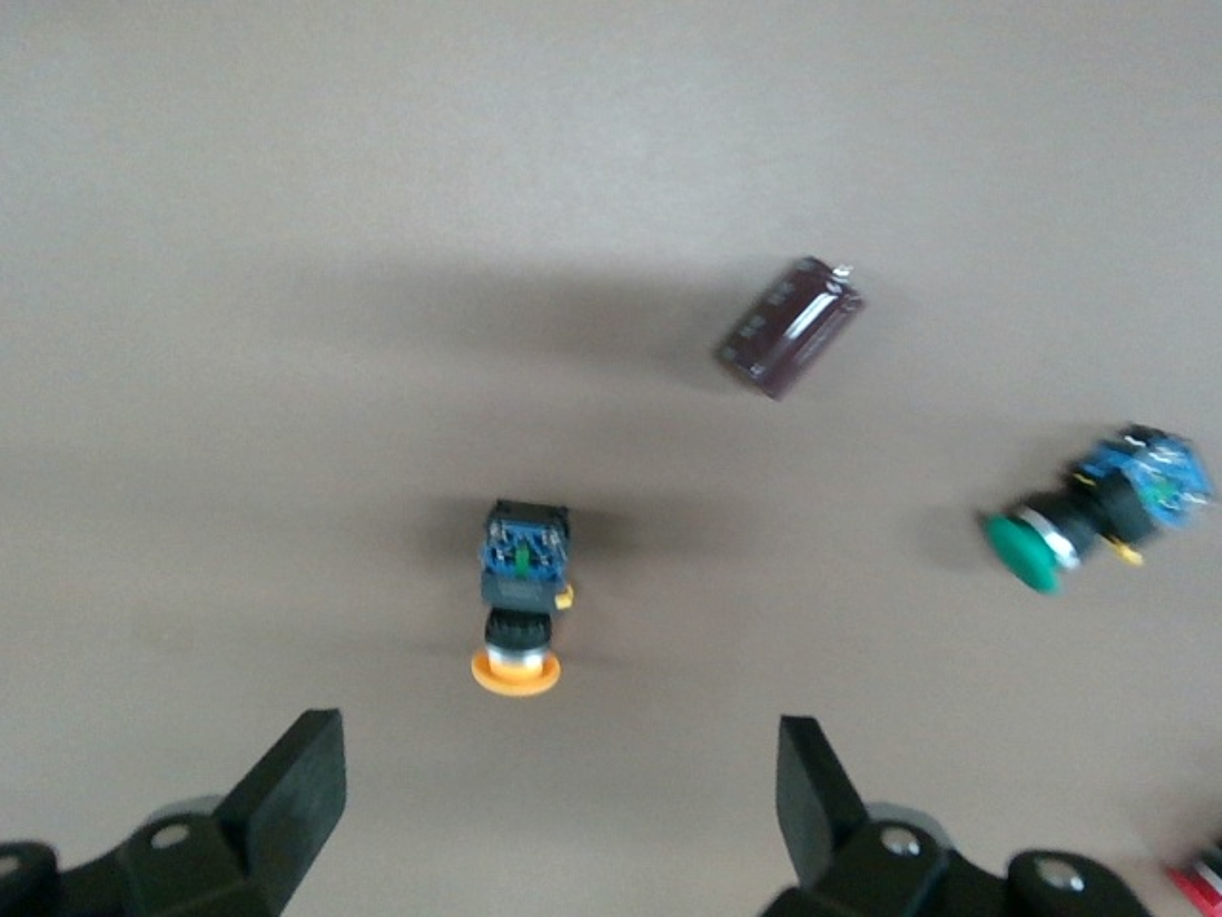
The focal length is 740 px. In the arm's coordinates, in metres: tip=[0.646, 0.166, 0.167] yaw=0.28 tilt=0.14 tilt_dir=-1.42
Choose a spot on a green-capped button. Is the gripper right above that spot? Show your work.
Green-capped button: pixel (1089, 505)
Going straight down, the gripper lands at: (594, 499)
Offset right in the picture ≈ 0.206 m
Offset up in the picture ≈ 0.002 m
Picture right, in the arm's axes = (cos(yaw), sin(yaw)) = (cos(0.28), sin(0.28)) = (0.961, 0.276)
Picture up, in the arm's axes = (-sin(yaw), cos(yaw)) = (-0.276, 0.961)
Move = offset right × picture right + offset up × picture up = 0.206 × (0.961, 0.276) + 0.002 × (-0.276, 0.961) = (0.197, 0.059) m
Goal = tip + move = (0.646, 0.166) + (0.197, 0.059) = (0.843, 0.225) m
Length of the move = √(0.197² + 0.059²) = 0.206 m
Lined up (within 0.02 m)? 0.206 ≥ 0.02, so no
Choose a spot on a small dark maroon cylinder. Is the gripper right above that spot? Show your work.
Small dark maroon cylinder: pixel (787, 329)
Going straight down, the gripper lands at: (594, 499)
Offset right in the picture ≈ 0.076 m
Offset up in the picture ≈ 0.075 m
Picture right, in the arm's axes = (cos(yaw), sin(yaw)) = (cos(0.28), sin(0.28)) = (0.961, 0.276)
Picture up, in the arm's axes = (-sin(yaw), cos(yaw)) = (-0.276, 0.961)
Move = offset right × picture right + offset up × picture up = 0.076 × (0.961, 0.276) + 0.075 × (-0.276, 0.961) = (0.052, 0.093) m
Goal = tip + move = (0.646, 0.166) + (0.052, 0.093) = (0.698, 0.259) m
Length of the move = √(0.052² + 0.093²) = 0.107 m
Lined up (within 0.02 m)? 0.107 ≥ 0.02, so no
